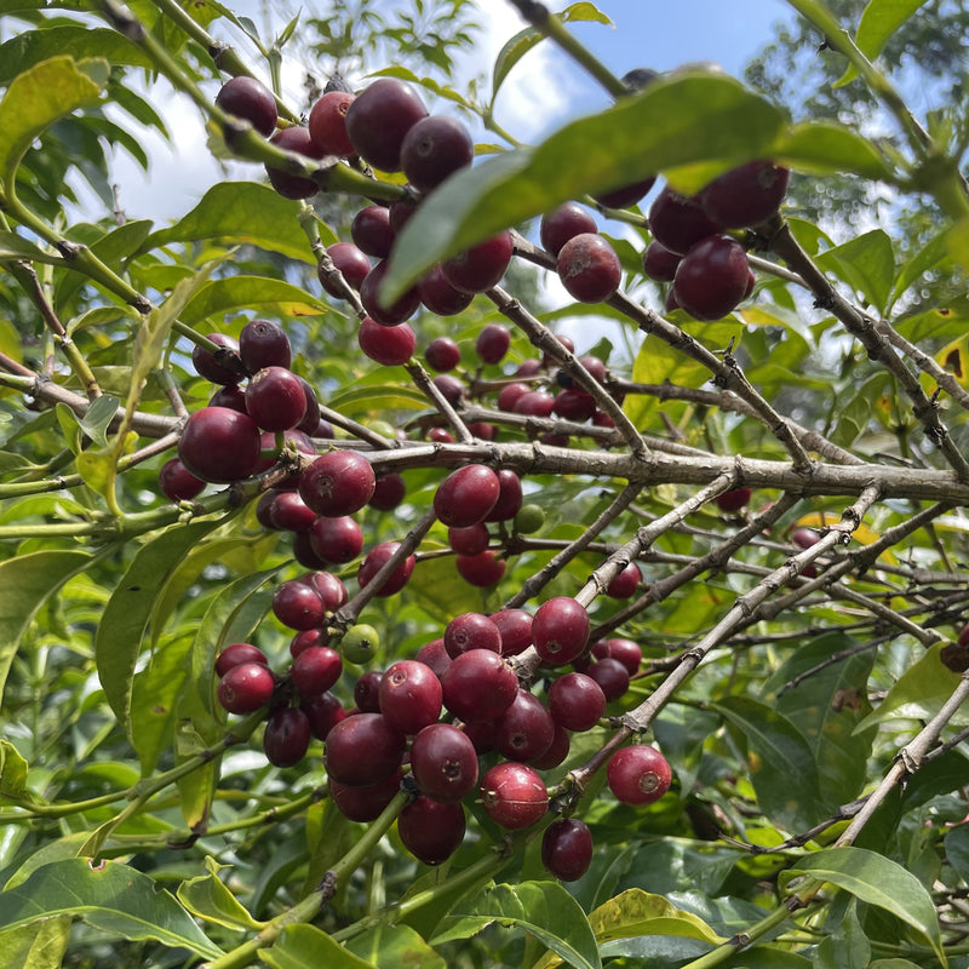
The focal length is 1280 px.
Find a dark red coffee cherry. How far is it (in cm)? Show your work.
Location: (383, 121)
Edge pixels: (370, 164), (396, 79)
Apparent size = √((396 − 370)² + (164 − 79)²) = 89 px
Actual size ≈ 1.7 cm
Depth = focal length × actual size ÷ apparent size = 1280 × 1.7 ÷ 89 = 24.4 cm
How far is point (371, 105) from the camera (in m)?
0.241
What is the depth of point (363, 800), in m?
0.281
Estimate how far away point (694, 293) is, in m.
0.249
